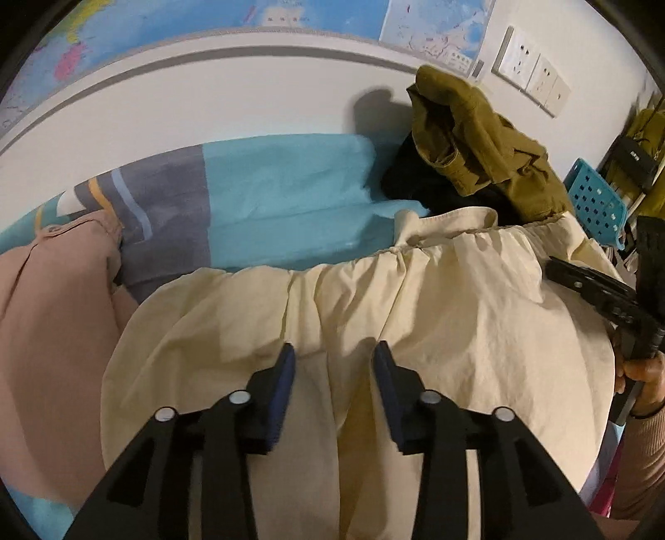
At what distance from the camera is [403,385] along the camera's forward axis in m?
0.082

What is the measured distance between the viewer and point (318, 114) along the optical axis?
21.0 centimetres

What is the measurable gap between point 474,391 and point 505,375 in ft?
0.089

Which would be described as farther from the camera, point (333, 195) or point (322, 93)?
point (333, 195)

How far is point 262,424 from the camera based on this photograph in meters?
0.066

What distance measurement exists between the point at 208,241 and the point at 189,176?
6.6 cm

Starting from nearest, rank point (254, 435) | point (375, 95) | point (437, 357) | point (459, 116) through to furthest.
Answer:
point (254, 435), point (437, 357), point (459, 116), point (375, 95)

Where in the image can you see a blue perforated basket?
(599, 204)

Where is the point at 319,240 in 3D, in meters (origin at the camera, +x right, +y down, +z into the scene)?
(-0.011, -0.038, 0.233)

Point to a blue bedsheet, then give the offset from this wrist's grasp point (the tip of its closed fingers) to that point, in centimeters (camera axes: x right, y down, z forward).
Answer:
(283,195), offset (-4.8, -12.2, 11.4)

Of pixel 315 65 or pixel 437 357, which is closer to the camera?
pixel 437 357

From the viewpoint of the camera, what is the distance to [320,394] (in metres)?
0.103

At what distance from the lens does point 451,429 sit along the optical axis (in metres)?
0.057

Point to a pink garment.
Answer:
(54, 312)

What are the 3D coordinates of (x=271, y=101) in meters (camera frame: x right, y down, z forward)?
(-0.054, -0.161, 0.182)

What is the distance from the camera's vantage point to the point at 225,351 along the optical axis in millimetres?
120

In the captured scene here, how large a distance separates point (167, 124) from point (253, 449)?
0.240 meters

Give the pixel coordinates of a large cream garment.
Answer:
(457, 316)

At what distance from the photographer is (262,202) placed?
0.779 feet

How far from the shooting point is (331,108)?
20.8cm

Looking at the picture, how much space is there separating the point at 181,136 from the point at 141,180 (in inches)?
2.20
